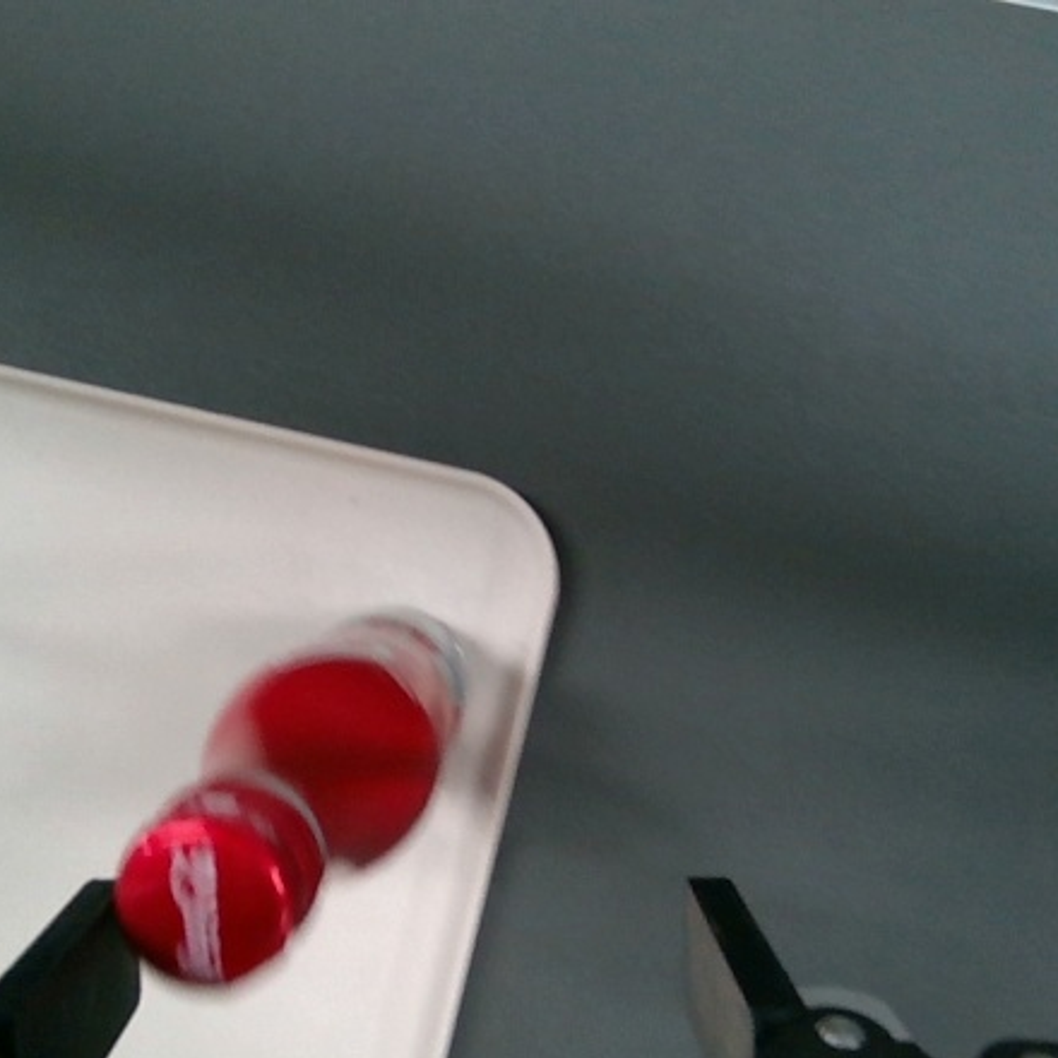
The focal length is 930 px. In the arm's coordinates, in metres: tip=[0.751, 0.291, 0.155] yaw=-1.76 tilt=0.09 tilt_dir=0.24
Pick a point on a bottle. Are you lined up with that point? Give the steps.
Bottle: pixel (330, 756)
Where the gripper would land: (421, 820)
Offset right in the image ≈ -0.017 m
Offset up in the image ≈ 0.017 m
Image right, in the arm's axes = (cos(yaw), sin(yaw)) = (cos(-1.76), sin(-1.76)) = (-0.188, -0.982)
Image up, in the arm's axes = (-sin(yaw), cos(yaw)) = (0.982, -0.188)
Move = offset right × image right + offset up × image up = -0.017 × (-0.188, -0.982) + 0.017 × (0.982, -0.188) = (0.020, 0.013) m
Target = tip + move = (0.751, 0.291) + (0.020, 0.013) = (0.771, 0.304) m
Distance to move = √(0.020² + 0.013²) = 0.024 m
Lined up (within 0.02 m)? 0.024 ≥ 0.02, so no
